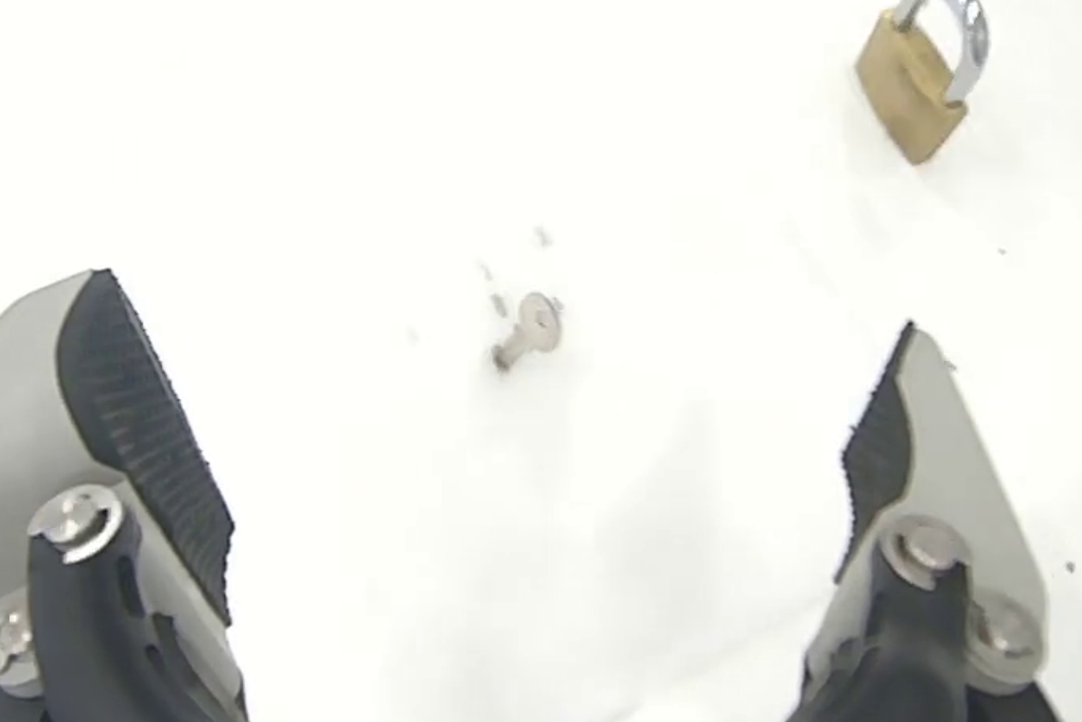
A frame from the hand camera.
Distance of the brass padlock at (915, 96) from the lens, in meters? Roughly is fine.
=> That's 0.25 m.
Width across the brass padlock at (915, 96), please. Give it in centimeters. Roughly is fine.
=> It's about 5 cm across.
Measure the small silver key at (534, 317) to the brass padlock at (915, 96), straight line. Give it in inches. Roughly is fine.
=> Roughly 6 in.
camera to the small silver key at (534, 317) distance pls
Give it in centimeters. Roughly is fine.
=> The small silver key at (534, 317) sits about 26 cm away.
